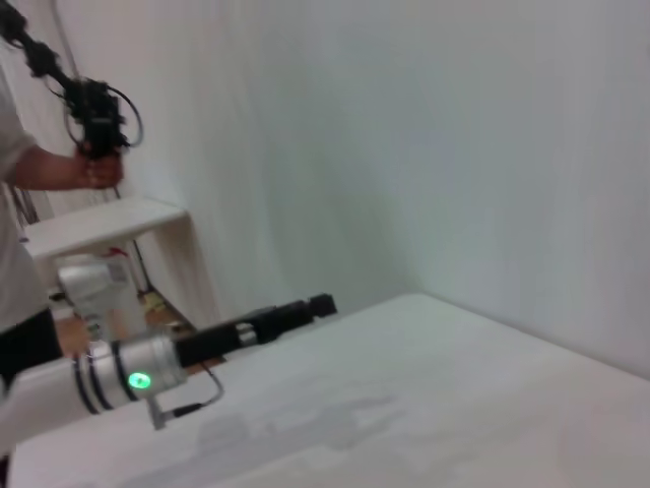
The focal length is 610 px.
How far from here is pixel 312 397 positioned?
0.698 meters

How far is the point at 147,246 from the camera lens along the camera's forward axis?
290.3 cm

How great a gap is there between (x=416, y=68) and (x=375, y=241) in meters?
0.313

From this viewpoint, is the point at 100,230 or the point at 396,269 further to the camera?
the point at 100,230

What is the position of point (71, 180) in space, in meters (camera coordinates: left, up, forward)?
(0.440, 0.111, 1.049)

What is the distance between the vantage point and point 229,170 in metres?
1.530

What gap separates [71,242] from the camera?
189.2 centimetres

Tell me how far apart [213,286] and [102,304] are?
60.55 inches

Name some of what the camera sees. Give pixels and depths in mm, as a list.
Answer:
- white side table [103,225]: 2094 mm
- person [25,183]: 1063 mm

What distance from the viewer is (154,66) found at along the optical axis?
1818 mm

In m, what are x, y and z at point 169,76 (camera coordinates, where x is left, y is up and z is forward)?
(0.453, 0.471, 1.724)

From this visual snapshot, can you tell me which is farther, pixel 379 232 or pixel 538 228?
pixel 379 232

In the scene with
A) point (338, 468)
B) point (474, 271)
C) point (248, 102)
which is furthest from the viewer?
point (248, 102)

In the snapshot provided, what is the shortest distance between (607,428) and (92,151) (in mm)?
842

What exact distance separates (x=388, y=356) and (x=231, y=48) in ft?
2.640

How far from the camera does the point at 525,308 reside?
73.4 cm

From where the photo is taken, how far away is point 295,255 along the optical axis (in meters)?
1.323

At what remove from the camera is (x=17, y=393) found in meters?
0.487
